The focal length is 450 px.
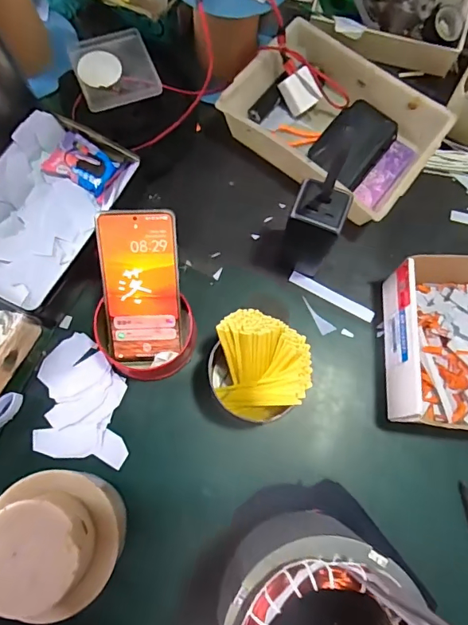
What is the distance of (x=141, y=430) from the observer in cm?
50.2

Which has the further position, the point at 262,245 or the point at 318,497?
the point at 262,245

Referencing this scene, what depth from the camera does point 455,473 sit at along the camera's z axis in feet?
1.608

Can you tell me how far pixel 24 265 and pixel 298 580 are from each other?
41.4cm

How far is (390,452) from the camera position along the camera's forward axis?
50.0cm

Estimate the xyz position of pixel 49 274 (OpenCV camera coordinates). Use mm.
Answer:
(-210, -43, 510)

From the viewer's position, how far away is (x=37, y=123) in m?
0.522

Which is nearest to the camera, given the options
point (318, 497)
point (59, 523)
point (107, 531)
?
point (59, 523)

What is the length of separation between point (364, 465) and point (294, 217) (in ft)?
0.927

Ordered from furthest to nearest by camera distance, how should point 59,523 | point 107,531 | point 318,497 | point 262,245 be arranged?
point 262,245 → point 318,497 → point 107,531 → point 59,523

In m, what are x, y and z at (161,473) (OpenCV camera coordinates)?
(-0.080, 0.175, 0.490)

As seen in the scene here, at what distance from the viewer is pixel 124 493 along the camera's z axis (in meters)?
0.481

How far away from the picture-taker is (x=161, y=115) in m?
0.577

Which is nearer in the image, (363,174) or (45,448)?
(45,448)

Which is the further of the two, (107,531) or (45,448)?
(45,448)

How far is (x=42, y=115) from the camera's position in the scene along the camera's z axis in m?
0.522

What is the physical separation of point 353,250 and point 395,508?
301 mm

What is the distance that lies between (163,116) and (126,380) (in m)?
0.337

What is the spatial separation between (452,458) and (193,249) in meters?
0.382

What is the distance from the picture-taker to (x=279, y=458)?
49.7 centimetres

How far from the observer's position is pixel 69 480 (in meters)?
0.382

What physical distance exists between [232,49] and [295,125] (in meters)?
0.124

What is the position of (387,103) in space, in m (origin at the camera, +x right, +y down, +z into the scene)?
(0.195, -0.267, 0.572)
